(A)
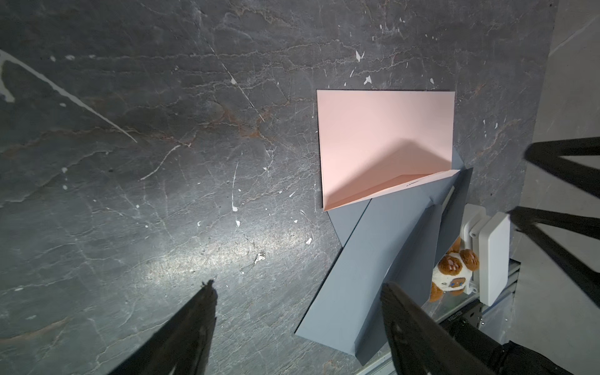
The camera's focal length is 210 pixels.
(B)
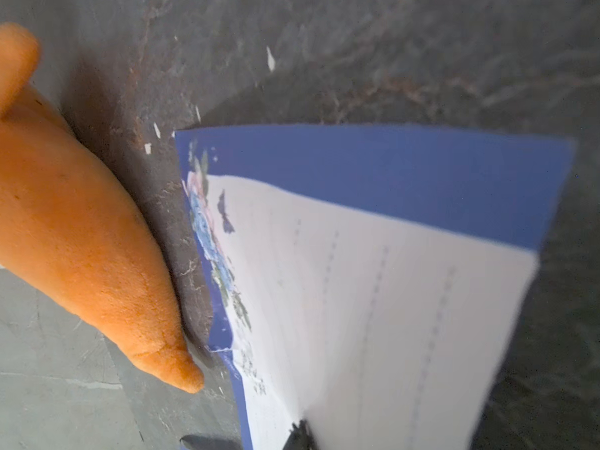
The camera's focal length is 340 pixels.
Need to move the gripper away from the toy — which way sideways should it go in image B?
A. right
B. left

A

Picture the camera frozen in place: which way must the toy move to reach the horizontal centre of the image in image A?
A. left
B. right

A

